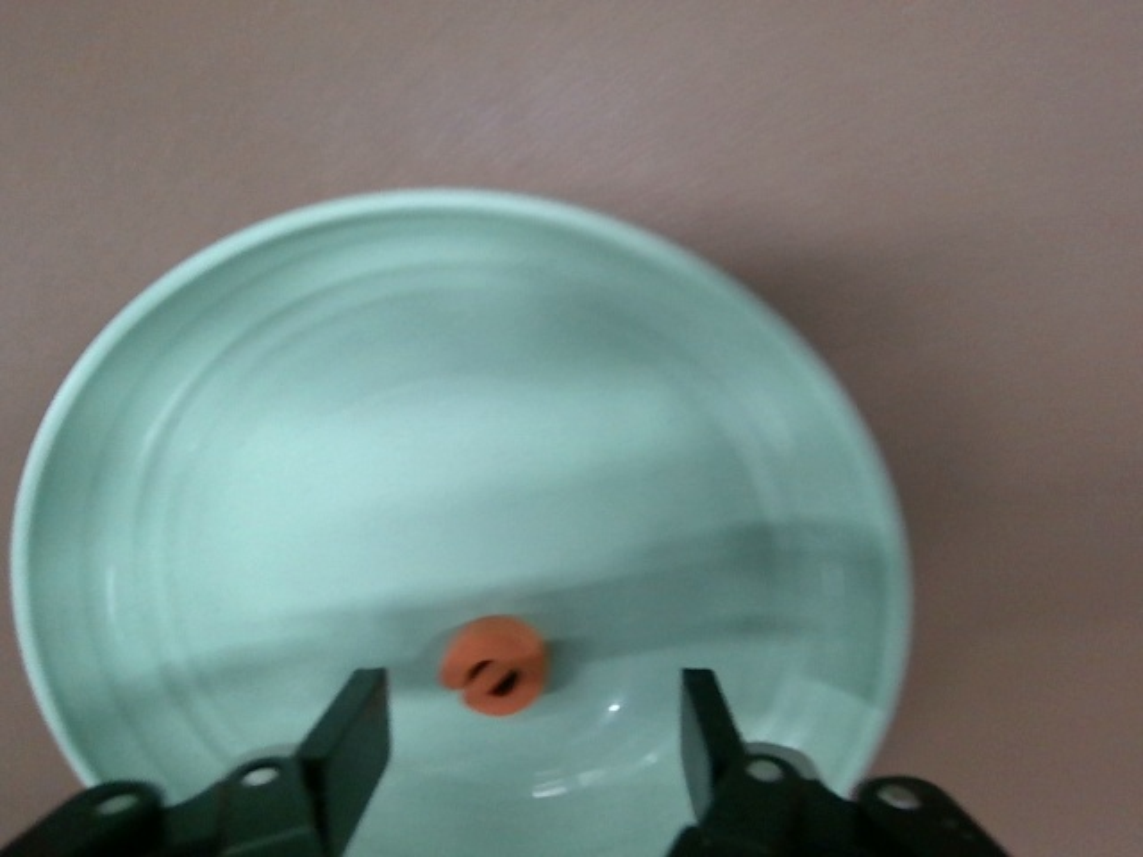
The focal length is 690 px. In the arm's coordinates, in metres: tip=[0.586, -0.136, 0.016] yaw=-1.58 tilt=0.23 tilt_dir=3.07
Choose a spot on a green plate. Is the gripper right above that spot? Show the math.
Green plate: at (358, 393)
Spot straight below the gripper: (536, 672)
Offset right in the image ≈ -0.039 m
Offset up in the image ≈ 0.071 m
Image right, in the arm's axes = (cos(yaw), sin(yaw)) = (cos(-1.58), sin(-1.58)) = (-0.009, -1.000)
Image up, in the arm's axes = (-sin(yaw), cos(yaw)) = (1.000, -0.009)
Move = offset right × image right + offset up × image up = -0.039 × (-0.009, -1.000) + 0.071 × (1.000, -0.009) = (0.071, 0.038) m
Goal = tip + move = (0.586, -0.136) + (0.071, 0.038) = (0.657, -0.098) m
Distance to move = √(0.071² + 0.038²) = 0.081 m
Lined up (within 0.02 m)? 0.081 ≥ 0.02, so no
